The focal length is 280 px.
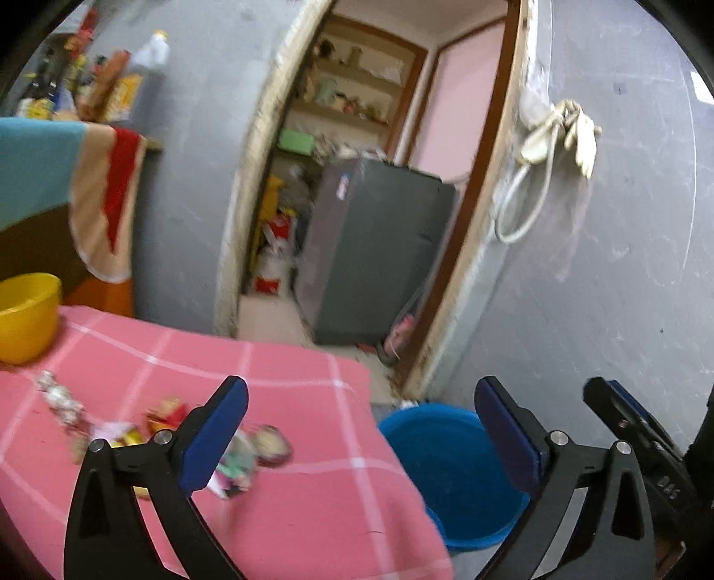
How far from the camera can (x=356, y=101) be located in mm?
1593

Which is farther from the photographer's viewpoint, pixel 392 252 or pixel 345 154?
pixel 345 154

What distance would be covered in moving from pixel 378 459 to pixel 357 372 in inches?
5.56

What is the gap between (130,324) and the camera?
0.840ft

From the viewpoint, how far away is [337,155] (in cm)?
162.7

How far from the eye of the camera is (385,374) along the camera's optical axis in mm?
1200

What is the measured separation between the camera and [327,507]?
0.508 feet

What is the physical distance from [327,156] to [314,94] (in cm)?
51.6

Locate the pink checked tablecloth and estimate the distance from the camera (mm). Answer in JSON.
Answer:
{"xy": [286, 513], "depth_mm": 144}

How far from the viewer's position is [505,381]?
2.522 ft

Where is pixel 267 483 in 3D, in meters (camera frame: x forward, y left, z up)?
(0.164, 0.068, -0.137)

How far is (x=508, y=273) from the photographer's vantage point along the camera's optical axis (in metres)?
0.829

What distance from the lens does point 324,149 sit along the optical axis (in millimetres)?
1590

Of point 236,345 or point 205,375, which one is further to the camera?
point 236,345

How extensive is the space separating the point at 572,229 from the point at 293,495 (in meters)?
0.870

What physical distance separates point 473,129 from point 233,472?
4.872 feet

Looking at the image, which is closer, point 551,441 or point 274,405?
point 551,441

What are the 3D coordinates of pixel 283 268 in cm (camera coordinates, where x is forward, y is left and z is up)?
(158.2, 44.9, 19.0)
